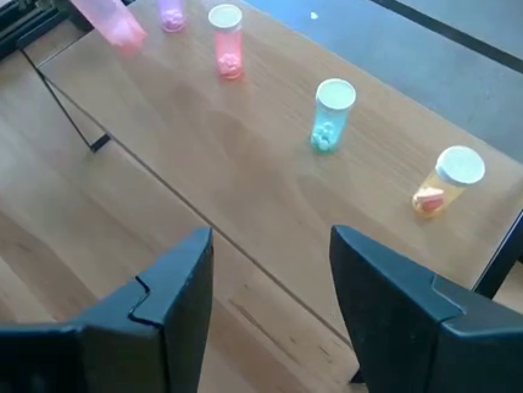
### Looking at this photo, which side of the white cap seen at (458, 162) holds the pink bottle seen at (226, 15), right or left?
left

### Would tapping the white cap seen at (458, 162) from the left move it closer to the middle of the image?
no

